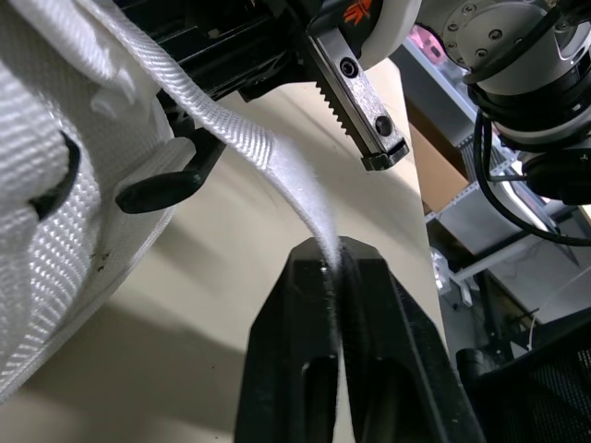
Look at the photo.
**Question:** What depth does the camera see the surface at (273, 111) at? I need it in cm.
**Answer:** 23 cm.

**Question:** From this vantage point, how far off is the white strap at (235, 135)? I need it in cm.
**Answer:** 7 cm.

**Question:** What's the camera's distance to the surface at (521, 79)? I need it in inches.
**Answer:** 7 in.

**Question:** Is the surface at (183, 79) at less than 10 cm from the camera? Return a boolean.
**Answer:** True

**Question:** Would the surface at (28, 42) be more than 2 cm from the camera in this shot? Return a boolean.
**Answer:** True

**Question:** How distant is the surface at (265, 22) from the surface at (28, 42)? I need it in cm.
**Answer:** 6 cm.

